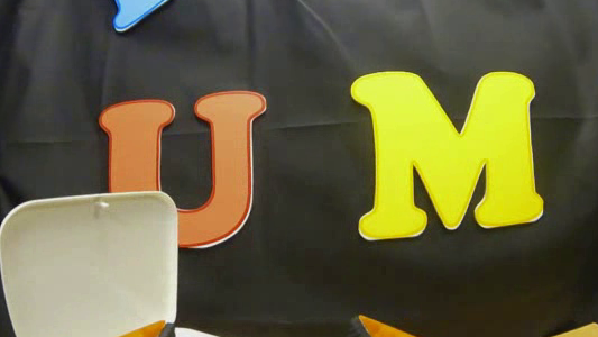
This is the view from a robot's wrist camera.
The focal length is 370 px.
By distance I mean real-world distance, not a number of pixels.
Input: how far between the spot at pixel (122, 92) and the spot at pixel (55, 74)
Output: 18.1 centimeters
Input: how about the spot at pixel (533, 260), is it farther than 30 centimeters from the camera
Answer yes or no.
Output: yes
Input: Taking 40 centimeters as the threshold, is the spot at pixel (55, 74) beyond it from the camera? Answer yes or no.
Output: yes
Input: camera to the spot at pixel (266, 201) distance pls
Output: 56.5 centimeters
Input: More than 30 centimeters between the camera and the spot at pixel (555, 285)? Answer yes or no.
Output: yes
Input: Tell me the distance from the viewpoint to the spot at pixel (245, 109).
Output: 58.3 centimeters
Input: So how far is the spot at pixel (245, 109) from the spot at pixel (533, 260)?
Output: 60.5 centimeters
